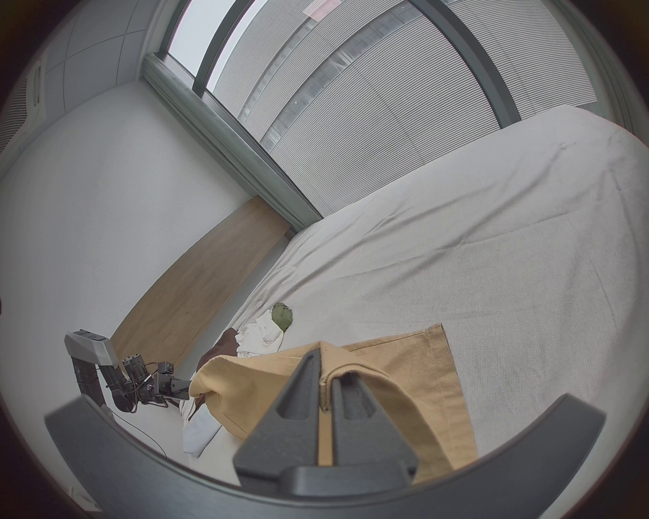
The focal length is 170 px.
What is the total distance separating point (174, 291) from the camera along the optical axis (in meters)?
0.801

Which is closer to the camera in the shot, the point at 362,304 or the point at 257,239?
the point at 362,304

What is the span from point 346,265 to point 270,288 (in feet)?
1.540

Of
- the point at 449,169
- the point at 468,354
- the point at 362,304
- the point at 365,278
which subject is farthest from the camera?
the point at 449,169

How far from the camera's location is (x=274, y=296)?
0.731m

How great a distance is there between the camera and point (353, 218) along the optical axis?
2.672 feet

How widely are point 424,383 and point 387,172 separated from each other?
1066 mm

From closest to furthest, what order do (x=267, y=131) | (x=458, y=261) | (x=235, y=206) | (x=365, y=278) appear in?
(x=458, y=261), (x=365, y=278), (x=267, y=131), (x=235, y=206)

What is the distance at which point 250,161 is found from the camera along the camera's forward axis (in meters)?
1.081

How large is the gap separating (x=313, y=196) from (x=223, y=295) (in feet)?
3.083

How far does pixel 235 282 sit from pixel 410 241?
1024mm

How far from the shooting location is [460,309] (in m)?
0.206

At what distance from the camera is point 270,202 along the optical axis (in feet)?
4.289

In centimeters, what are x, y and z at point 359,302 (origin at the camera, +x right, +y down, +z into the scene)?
(7.6, 9.1, 37.0)

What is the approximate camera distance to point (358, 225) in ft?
2.278

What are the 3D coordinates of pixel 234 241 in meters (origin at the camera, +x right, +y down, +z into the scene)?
(-0.614, -0.132, 1.113)

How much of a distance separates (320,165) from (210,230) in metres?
0.862

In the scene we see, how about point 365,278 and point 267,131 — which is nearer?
point 365,278

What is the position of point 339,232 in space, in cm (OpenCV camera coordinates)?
(7.1, -12.5, 78.3)

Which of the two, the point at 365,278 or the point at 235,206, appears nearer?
the point at 365,278

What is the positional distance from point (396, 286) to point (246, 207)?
125.9 cm

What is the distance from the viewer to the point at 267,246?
4.142ft

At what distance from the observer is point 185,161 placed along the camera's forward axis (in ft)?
3.293
